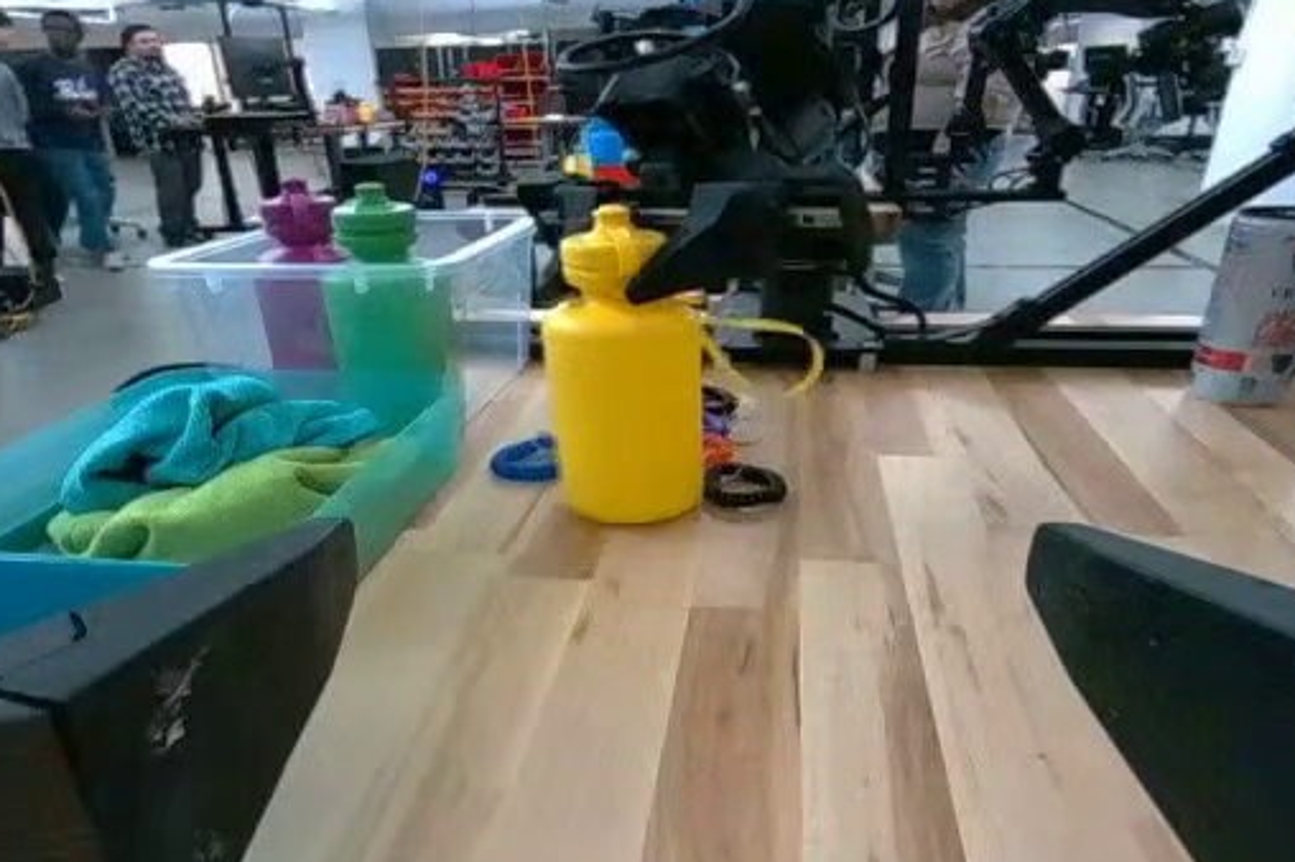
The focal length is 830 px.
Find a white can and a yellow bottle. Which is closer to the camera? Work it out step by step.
White can: pixel (1260, 304), depth ≈ 62.2 cm
Yellow bottle: pixel (620, 391), depth ≈ 46.0 cm
Comparison: 46.0 < 62.2
Closer to the camera: yellow bottle
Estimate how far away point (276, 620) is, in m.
0.08
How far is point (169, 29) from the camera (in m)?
3.73
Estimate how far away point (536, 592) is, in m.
0.44
